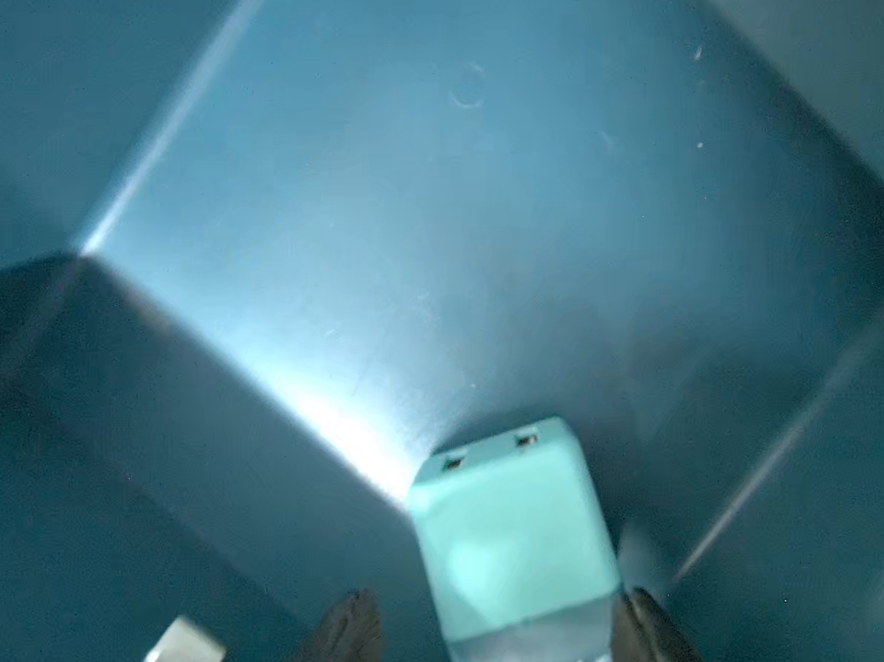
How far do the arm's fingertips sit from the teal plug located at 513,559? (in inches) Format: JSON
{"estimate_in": 0.5}
